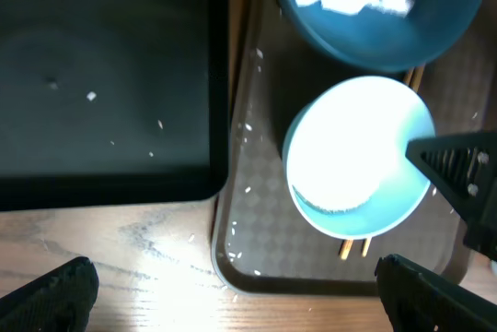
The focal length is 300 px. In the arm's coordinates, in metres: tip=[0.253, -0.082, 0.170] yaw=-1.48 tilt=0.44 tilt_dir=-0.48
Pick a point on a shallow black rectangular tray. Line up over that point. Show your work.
Shallow black rectangular tray: at (42, 148)
Spot straight below the gripper: (183, 185)
Gap right in the picture ≈ -0.113 m
Gap up in the picture ≈ 0.031 m
Picture right, in the arm's axes = (cos(yaw), sin(yaw)) = (cos(-1.48), sin(-1.48)) = (0.091, -0.996)
Picture up, in the arm's axes = (-sin(yaw), cos(yaw)) = (0.996, 0.091)
Move = gap right * picture right + gap up * picture up = -0.113 * (0.091, -0.996) + 0.031 * (0.996, 0.091) = (0.021, 0.115) m
Goal = tip + move = (0.253, -0.082) + (0.021, 0.115) = (0.274, 0.033) m
Length of the move = sqrt(0.021^2 + 0.115^2) = 0.117 m
Lined up before the move (within 0.02 m)? 0.117 >= 0.02, so no
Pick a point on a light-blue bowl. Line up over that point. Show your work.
Light-blue bowl: at (365, 221)
Spot straight below the gripper: (183, 185)
Gap right in the picture ≈ 0.147 m
Gap up in the picture ≈ -0.026 m
Picture right, in the arm's axes = (cos(yaw), sin(yaw)) = (cos(-1.48), sin(-1.48)) = (0.091, -0.996)
Picture up, in the arm's axes = (-sin(yaw), cos(yaw)) = (0.996, 0.091)
Move = gap right * picture right + gap up * picture up = 0.147 * (0.091, -0.996) + (-0.026) * (0.996, 0.091) = (-0.013, -0.149) m
Goal = tip + move = (0.253, -0.082) + (-0.013, -0.149) = (0.240, -0.231) m
Length of the move = sqrt((-0.013)^2 + (-0.149)^2) = 0.150 m
Lined up before the move (within 0.02 m)? 0.150 >= 0.02, so no
